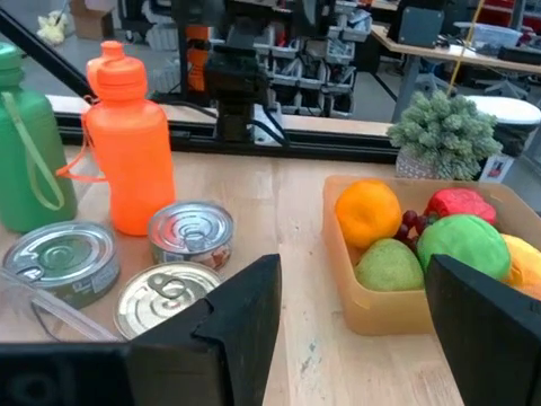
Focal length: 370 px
If the bottle at (6,124) were nudged slightly to the left from the camera's view, would the bottle at (6,124) and the green pear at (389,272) end up further apart or closer together?
a) further apart
b) closer together
a)
If you stuck a marker halfway between the bottle at (6,124) and the green pear, which side of the marker would the green pear be on, right or left?
a) right
b) left
a)
